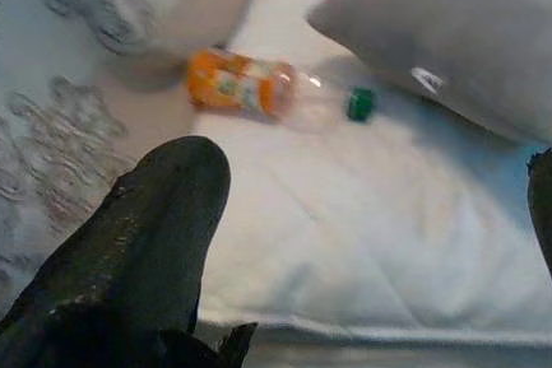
the bottle span across: 56 mm
the bottle size along longest axis: 176 mm
deeper object, the green cap vs the grey pillow: the green cap
distance from the green cap seen at (362, 99) to the bottle seen at (274, 91): 82 mm
